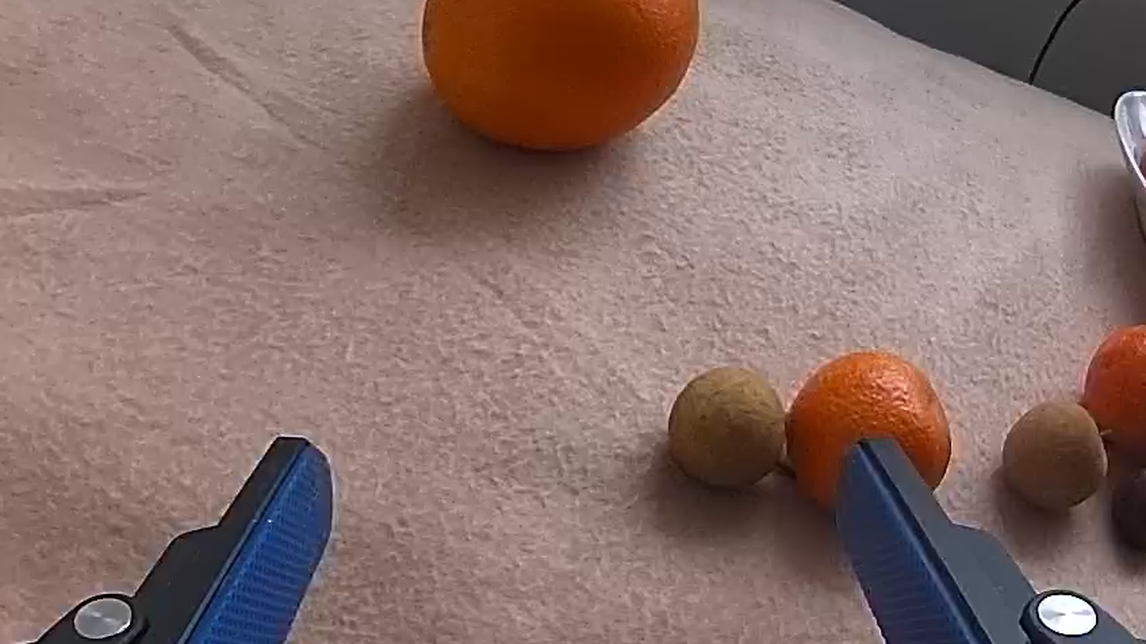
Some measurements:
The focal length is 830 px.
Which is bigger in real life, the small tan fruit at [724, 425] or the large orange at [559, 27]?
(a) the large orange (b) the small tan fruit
a
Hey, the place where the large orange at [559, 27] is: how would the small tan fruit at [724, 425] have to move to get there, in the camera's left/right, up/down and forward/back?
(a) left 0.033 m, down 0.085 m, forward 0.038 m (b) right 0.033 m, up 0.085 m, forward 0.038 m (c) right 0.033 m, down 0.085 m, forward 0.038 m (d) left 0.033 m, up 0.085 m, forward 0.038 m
d
